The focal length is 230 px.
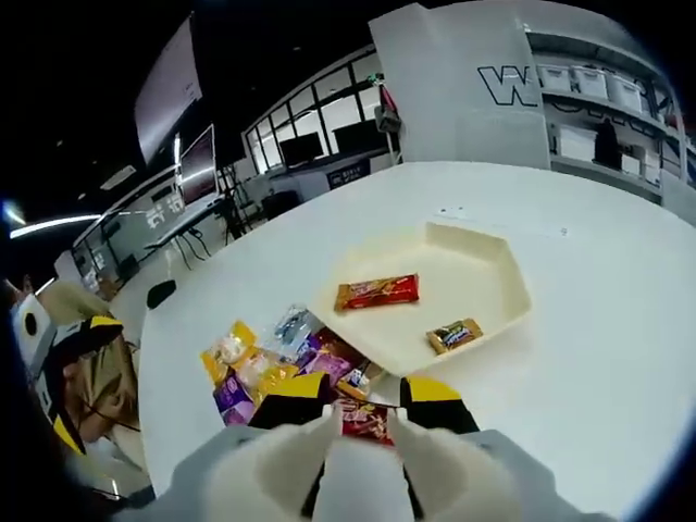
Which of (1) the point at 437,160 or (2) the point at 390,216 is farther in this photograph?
(1) the point at 437,160

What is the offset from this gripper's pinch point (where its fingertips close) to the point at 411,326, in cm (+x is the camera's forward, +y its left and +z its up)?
(6.8, -3.2, 0.8)

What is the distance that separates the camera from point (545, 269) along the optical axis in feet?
0.698

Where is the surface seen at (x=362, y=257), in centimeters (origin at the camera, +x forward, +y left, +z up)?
(28.4, -0.1, 1.9)

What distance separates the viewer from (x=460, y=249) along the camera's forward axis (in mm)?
264

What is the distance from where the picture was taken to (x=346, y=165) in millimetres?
2120

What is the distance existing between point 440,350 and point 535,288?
137mm

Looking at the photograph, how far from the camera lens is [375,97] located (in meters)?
2.745

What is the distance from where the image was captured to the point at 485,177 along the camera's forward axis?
0.575m

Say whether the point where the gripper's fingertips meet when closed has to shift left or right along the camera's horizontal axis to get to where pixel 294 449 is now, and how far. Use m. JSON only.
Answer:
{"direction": "left", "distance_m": 0.032}

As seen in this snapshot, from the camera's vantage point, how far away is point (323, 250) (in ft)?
1.254

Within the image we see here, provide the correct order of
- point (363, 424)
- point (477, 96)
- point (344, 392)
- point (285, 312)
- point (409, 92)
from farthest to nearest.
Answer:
1. point (409, 92)
2. point (477, 96)
3. point (285, 312)
4. point (344, 392)
5. point (363, 424)

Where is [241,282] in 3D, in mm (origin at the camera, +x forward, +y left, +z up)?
(358, 207, -16)

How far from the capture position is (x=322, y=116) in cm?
351.8

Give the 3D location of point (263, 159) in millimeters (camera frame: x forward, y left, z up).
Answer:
(4597, 2321, 2689)

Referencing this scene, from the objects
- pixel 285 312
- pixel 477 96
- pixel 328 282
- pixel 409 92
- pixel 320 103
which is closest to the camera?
pixel 328 282

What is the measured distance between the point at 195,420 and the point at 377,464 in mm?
180

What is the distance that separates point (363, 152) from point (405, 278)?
7.968 ft

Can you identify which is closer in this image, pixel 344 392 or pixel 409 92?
pixel 344 392

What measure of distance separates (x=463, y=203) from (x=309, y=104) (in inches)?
178.06

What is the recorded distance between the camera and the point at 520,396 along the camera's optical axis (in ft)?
0.384

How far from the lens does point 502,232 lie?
302mm

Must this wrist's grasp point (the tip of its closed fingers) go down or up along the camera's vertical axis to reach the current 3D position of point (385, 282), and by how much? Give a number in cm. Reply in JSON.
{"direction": "up", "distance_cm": 4.6}

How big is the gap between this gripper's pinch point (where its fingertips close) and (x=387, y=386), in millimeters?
44

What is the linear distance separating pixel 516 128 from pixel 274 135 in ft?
15.850

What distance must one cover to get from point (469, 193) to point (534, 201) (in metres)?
0.160
